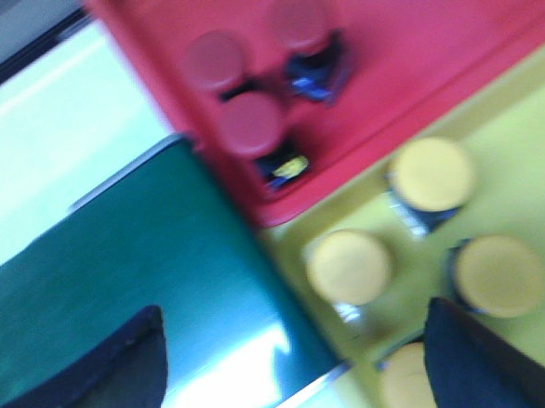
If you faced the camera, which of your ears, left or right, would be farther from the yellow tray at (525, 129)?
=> Right.
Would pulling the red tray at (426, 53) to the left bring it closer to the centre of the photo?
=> Yes.
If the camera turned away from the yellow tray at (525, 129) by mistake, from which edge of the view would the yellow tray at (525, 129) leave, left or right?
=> Right.
